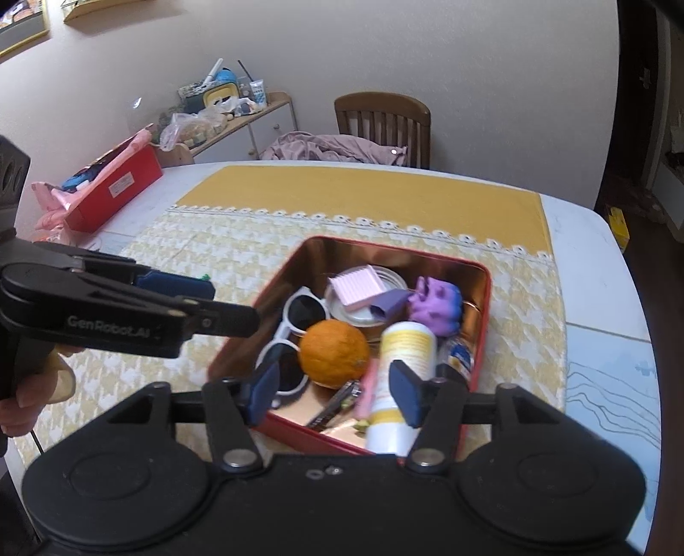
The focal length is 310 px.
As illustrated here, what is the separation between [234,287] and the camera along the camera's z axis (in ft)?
1.25

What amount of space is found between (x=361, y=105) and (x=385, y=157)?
1.099ft

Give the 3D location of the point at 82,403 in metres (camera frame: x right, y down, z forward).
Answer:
(-0.307, 0.136, 0.279)

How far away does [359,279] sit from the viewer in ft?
0.99

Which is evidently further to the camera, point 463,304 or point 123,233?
point 123,233

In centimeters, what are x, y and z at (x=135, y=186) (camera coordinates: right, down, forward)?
(-55.2, -29.2, 71.9)

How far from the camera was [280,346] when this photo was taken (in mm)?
270

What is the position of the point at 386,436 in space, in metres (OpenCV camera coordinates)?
(0.032, 0.090, 0.182)

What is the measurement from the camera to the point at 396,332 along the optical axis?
23.8 centimetres

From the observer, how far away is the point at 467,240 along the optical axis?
376 millimetres

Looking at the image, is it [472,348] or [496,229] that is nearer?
[472,348]

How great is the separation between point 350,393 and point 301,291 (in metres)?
0.12

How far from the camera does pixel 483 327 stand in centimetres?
21.5

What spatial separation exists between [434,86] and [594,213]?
81.5cm

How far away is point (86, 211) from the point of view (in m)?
0.60

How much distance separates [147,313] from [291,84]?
1.34m

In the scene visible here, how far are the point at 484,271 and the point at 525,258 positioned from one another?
0.14 m

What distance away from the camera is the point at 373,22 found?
0.82 m

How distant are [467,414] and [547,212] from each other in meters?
0.46

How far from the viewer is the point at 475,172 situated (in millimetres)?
1103

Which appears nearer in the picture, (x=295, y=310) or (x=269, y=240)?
(x=295, y=310)

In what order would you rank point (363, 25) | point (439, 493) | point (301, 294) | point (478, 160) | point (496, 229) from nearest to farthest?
point (439, 493)
point (301, 294)
point (496, 229)
point (363, 25)
point (478, 160)

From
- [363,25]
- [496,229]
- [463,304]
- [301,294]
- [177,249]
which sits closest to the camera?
[463,304]
